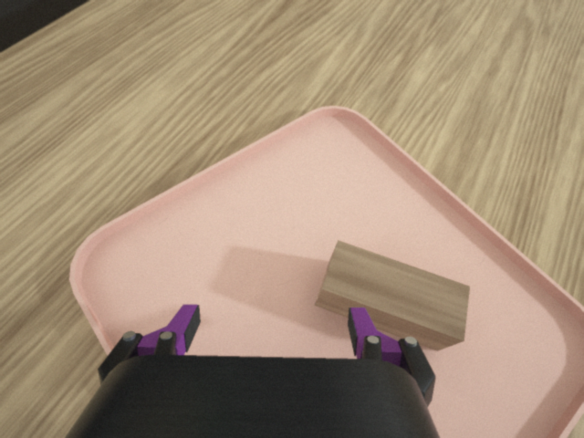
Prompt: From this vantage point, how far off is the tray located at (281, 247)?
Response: 9.1 inches

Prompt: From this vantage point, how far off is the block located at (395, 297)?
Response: 7.4 inches

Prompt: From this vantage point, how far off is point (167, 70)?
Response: 12.1 inches

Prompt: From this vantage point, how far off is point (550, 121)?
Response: 12.3 inches

